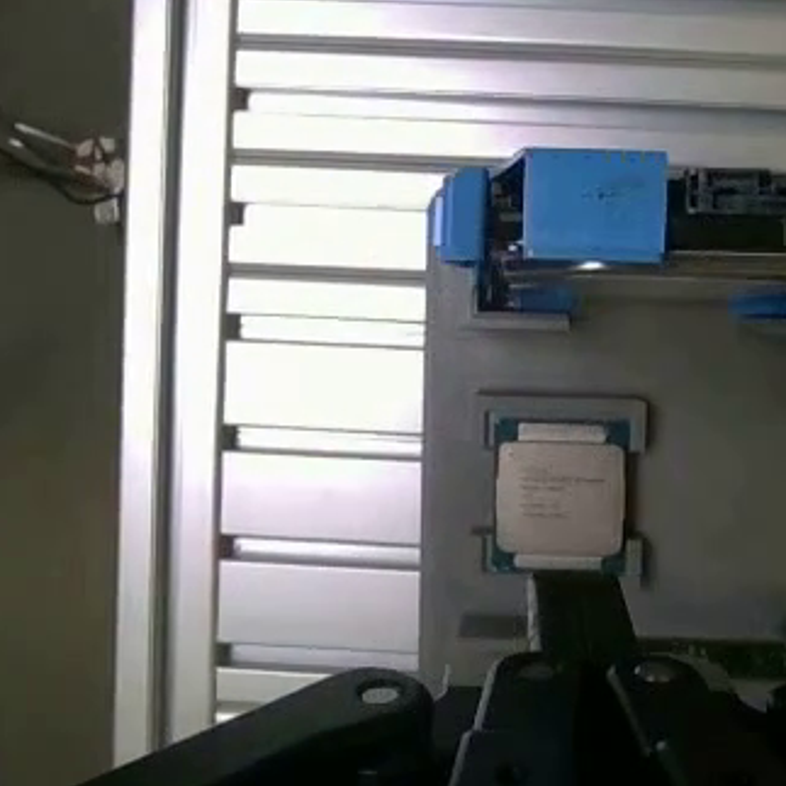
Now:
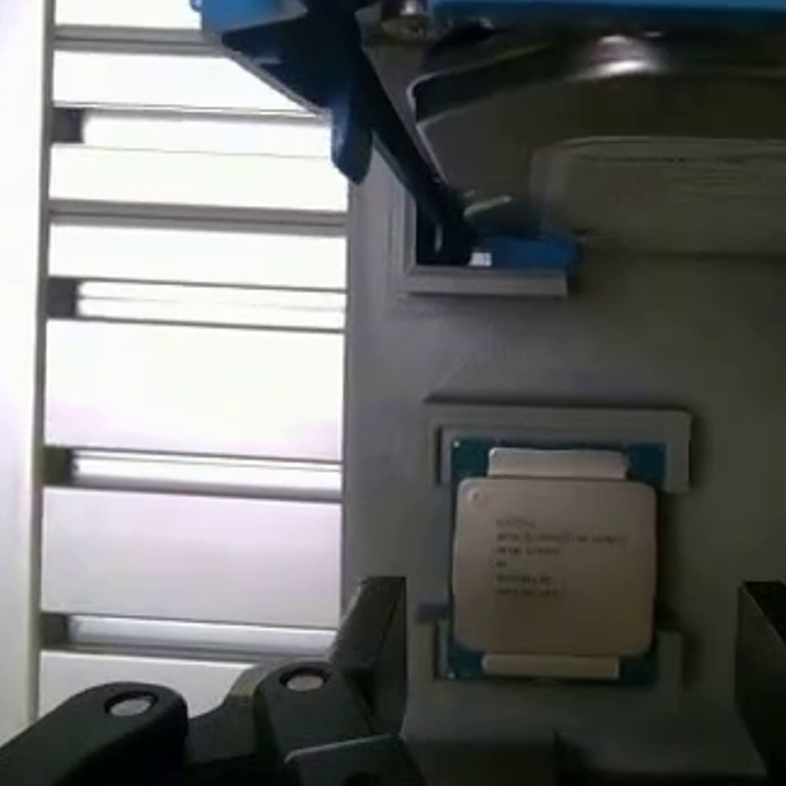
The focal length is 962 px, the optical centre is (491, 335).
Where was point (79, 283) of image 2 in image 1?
[241, 316]
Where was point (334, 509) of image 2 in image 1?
[416, 465]
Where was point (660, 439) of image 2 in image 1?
[627, 417]
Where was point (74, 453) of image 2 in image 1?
[238, 429]
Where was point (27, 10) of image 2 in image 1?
[214, 138]
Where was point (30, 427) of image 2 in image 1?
[213, 411]
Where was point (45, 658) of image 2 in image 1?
[222, 566]
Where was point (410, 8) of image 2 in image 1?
[512, 248]
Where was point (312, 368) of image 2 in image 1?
[400, 372]
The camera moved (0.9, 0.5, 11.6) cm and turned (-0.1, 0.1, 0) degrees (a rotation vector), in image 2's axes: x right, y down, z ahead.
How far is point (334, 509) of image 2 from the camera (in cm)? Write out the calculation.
In image 1: (416, 465)
Lens distortion: small
Corrected for the turn = (416, 465) rotated by (0.1, -0.1, 0) degrees = (414, 463)
Shift in x = 414 - 334 = 80 px
Pixels from centre = 414 - 491 = -77 px
Depth = (focal length · move right - pixels from centre · move ahead) / shift = (962 · 0.9 - (-77) · 11.6) / 80 = (865.8 - (-893.2)) / 80 = 1759 / 80 = 22.0 cm
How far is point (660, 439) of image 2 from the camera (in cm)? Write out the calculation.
In image 1: (627, 417)
Lens distortion: small
Corrected for the turn = (627, 417) rotated by (0.1, -0.1, 0) degrees = (625, 415)
Shift in x = 625 - 660 = -35 px
Pixels from centre = 625 - 491 = 134 px
Depth = (focal length · move right - pixels from centre · move ahead) / shift = (962 · 0.9 - 134 · 11.6) / (-35) = (865.8 - 1554.4) / (-35) = -688.6 / (-35) = 19.7 cm
